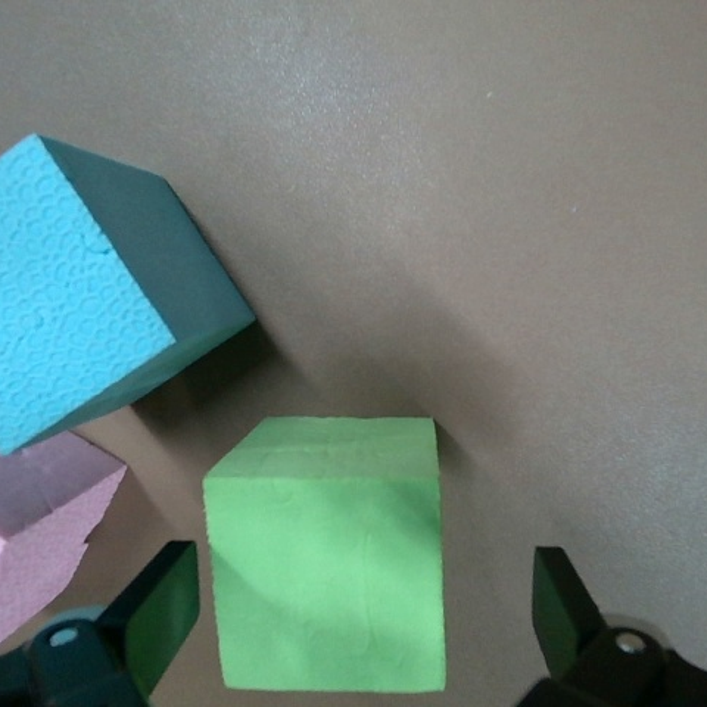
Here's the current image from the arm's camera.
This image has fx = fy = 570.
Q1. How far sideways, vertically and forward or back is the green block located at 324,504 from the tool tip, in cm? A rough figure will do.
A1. Left 1cm / up 3cm / back 2cm

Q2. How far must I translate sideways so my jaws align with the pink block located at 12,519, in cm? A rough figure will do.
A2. Left 10cm

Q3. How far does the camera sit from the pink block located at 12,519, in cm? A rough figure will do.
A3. 16cm

